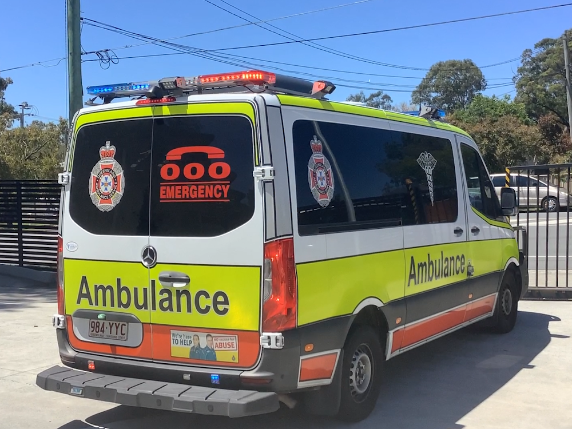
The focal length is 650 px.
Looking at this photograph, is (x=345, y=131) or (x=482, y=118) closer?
(x=345, y=131)

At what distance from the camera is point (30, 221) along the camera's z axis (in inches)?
499

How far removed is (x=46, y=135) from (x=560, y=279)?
2981 cm

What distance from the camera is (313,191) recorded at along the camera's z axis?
4.59 m

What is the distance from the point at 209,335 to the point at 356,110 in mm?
2151

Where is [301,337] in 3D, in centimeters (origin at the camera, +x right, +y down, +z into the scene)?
(10, 82, 433)

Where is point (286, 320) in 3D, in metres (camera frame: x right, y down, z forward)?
(0.01, 0.69, 4.24)

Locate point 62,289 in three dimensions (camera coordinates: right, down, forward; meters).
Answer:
(-1.75, 0.59, 5.06)

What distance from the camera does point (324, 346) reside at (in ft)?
14.9

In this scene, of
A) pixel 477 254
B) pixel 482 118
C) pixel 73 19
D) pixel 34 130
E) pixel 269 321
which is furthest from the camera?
pixel 482 118

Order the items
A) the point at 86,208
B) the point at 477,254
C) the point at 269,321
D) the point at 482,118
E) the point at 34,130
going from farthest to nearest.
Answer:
the point at 482,118, the point at 34,130, the point at 477,254, the point at 86,208, the point at 269,321

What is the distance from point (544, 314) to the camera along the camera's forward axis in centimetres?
928

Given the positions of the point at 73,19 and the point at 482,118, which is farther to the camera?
the point at 482,118

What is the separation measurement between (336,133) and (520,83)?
58.6 metres

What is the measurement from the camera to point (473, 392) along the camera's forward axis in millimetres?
5863

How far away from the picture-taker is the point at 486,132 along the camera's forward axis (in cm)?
3769

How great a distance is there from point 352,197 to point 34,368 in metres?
3.99

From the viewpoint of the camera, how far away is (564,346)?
7523mm

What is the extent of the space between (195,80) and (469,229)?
139 inches

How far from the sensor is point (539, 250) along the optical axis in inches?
627

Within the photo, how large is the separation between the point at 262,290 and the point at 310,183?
859mm

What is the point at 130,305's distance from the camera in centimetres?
470
